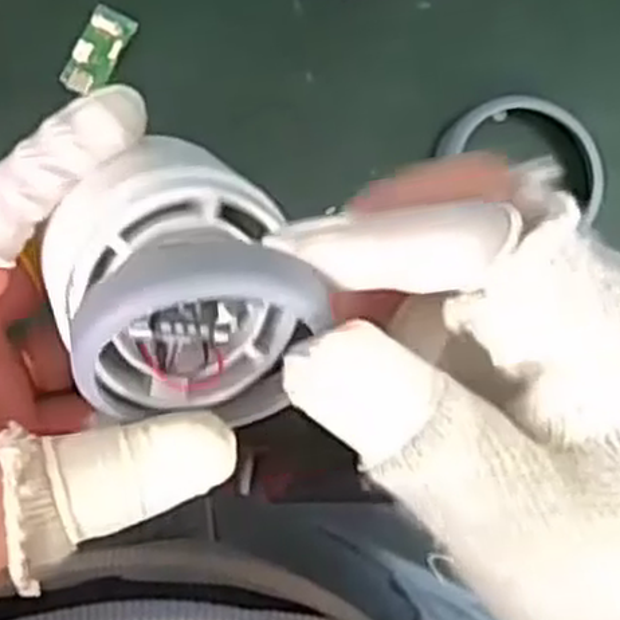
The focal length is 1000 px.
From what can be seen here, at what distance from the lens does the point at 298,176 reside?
35.2 cm

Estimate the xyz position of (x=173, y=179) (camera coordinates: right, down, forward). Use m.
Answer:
(-0.031, -0.029, 0.223)

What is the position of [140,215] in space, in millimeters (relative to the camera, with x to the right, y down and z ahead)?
(-38, -21, 220)

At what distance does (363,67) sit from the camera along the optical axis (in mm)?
362

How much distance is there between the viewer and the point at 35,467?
8.53 inches

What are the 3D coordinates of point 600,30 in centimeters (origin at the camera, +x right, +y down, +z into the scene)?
(10.5, -10.3, 38.5)

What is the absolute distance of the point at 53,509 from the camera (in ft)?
0.706

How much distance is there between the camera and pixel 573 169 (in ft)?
1.221

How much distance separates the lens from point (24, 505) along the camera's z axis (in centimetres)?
20.9

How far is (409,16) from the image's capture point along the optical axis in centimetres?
36.8

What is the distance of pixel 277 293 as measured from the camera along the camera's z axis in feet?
0.690

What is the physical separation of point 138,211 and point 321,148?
0.480 feet

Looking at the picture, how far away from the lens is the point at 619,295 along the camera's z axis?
8.48 inches
